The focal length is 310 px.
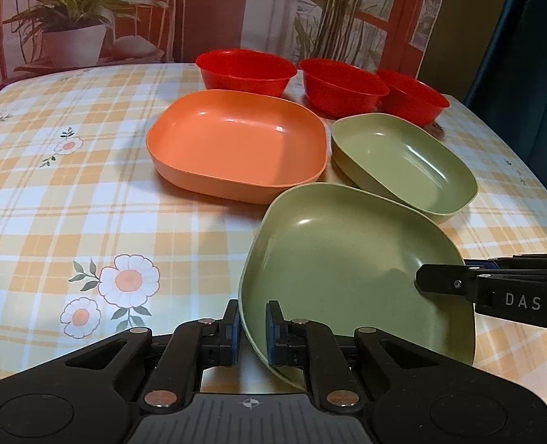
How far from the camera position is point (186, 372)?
0.218 ft

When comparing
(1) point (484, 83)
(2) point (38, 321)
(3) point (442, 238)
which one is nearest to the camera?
(2) point (38, 321)

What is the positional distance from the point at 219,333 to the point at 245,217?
0.418ft

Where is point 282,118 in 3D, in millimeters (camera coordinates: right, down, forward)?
(10, -105, 302)

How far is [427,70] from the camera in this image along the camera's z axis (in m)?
0.562

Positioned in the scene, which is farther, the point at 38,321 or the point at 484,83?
the point at 484,83

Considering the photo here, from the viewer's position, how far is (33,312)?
0.138m

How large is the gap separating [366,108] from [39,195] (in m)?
0.342

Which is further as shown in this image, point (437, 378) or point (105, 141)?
point (105, 141)

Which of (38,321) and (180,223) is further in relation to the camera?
(180,223)

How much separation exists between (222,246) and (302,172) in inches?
3.98

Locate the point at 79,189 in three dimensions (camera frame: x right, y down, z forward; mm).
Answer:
(-155, -28, 210)

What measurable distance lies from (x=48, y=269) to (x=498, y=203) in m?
0.446

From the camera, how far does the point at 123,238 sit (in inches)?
7.40

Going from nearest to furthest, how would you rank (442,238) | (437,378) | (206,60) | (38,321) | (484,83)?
(437,378), (38,321), (442,238), (206,60), (484,83)

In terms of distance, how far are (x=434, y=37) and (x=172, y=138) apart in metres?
0.592

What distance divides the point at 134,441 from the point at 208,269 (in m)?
0.146

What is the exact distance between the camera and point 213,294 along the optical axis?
17.4cm

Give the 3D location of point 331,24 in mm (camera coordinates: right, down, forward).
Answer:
(117, -369, 480)

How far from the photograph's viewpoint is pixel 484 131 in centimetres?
45.3

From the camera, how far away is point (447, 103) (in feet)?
1.146

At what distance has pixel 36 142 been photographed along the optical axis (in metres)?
0.243

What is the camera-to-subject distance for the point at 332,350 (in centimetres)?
8.1
